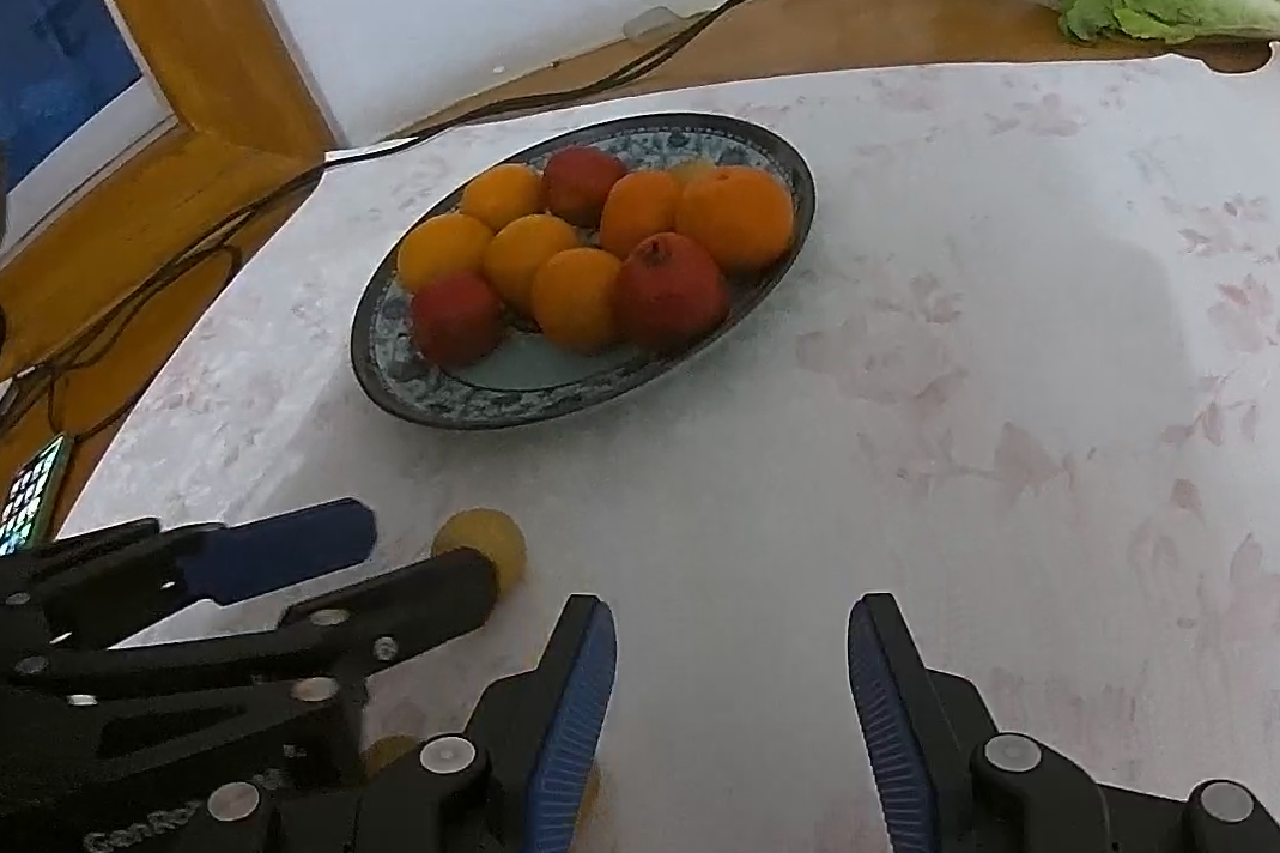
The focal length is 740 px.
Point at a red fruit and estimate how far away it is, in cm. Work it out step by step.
Pixel: (671, 292)
Edge pixels: (618, 325), (713, 261)
Size in pixels = sqrt((713 - 618)^2 + (325 - 261)^2) = 115 px
Physical size: about 3.2 cm
Depth = focal length * physical size / size in pixels = 740 * 3.2 / 115 = 20.6 cm
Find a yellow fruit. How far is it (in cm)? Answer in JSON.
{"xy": [450, 244], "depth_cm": 24.5}
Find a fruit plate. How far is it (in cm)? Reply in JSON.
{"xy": [525, 385], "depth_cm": 22.4}
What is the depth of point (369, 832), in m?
0.061
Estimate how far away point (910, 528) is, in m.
0.171
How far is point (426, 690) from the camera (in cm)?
16.7
